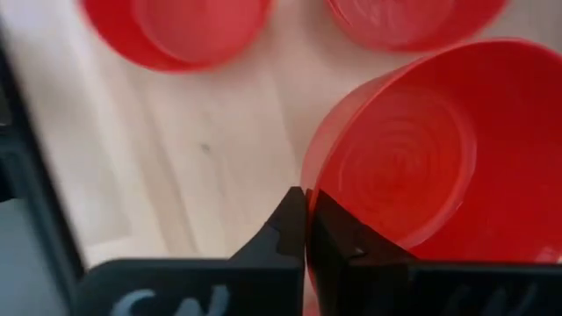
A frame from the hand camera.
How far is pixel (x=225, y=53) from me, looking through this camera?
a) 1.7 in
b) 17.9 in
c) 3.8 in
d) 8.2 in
d) 8.2 in

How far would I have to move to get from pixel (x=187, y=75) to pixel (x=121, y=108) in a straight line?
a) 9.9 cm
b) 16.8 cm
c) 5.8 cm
c) 5.8 cm

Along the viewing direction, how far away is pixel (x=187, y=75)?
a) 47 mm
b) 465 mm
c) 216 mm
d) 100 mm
c) 216 mm

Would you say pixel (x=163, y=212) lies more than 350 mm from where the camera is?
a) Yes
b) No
b) No

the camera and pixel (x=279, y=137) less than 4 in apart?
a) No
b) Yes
a) No

